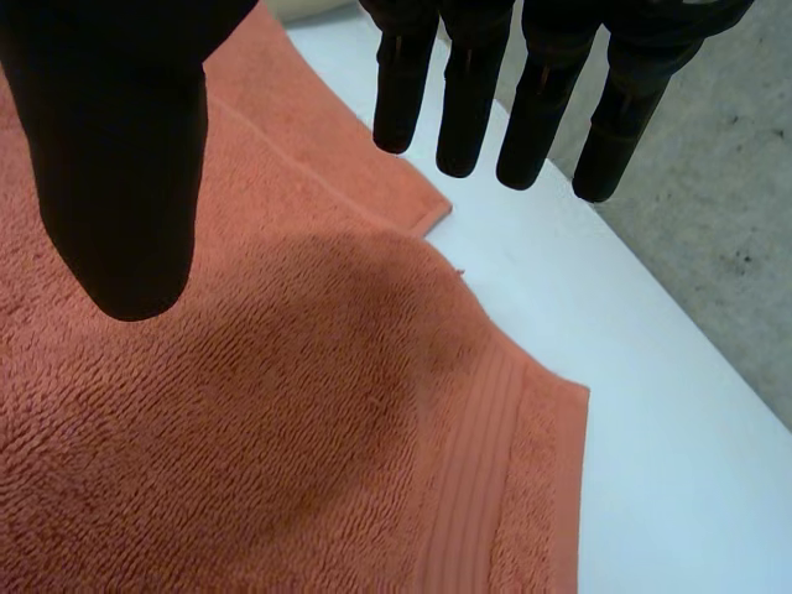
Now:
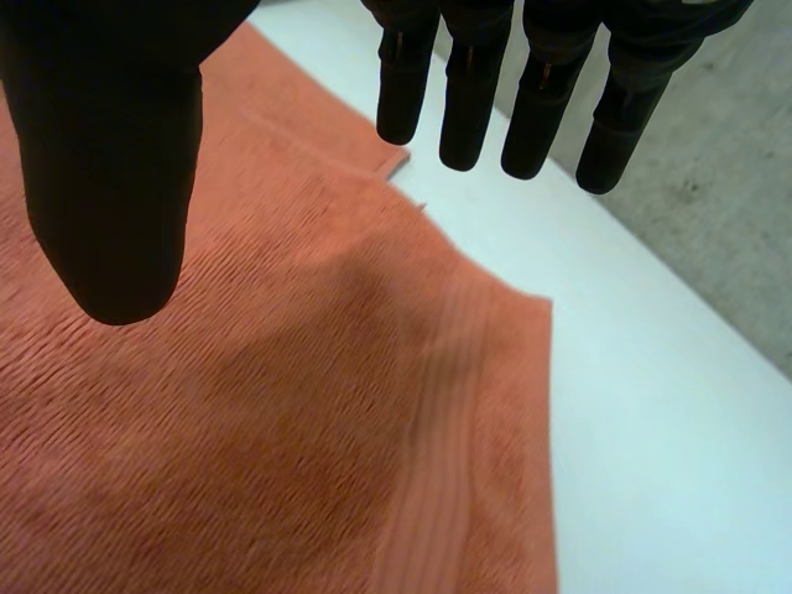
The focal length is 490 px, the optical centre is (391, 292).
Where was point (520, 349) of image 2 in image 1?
[552, 449]
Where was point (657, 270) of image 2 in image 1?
[698, 343]
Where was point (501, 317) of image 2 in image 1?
[534, 407]
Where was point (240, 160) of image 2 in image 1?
[266, 210]
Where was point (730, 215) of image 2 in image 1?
[785, 294]
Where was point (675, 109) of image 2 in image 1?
[735, 174]
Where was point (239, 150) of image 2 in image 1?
[266, 197]
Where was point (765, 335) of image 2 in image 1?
out of view
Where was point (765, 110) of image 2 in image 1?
out of view
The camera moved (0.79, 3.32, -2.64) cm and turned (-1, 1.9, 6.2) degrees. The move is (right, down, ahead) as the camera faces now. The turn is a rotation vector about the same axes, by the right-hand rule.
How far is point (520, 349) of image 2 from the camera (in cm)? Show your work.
In image 1: (552, 449)
Lens distortion: small
Corrected for the turn = (552, 449) rotated by (1, -1.9, -6.2) degrees = (549, 421)
Disparity in y = 421 − 349 = 72 px
Pixels from centre = 421 − 292 = 129 px
Depth = (focal length × move down − pixels from centre × move ahead) / disparity = (490 × 3.32 − 129 × (-2.64)) / 72 = (1626.8 − (-340.56)) / 72 = 1967.36 / 72 = 27.3 cm
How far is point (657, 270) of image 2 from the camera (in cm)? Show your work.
In image 1: (698, 343)
Lens distortion: small
Corrected for the turn = (698, 343) rotated by (1, -1.9, -6.2) degrees = (679, 302)
Disparity in y = 302 − 270 = 32 px
Pixels from centre = 302 − 292 = 10 px
Depth = (focal length × move down − pixels from centre × move ahead) / disparity = (490 × 3.32 − 10 × (-2.64)) / 32 = (1626.8 − (-26.4)) / 32 = 1653.2 / 32 = 51.7 cm
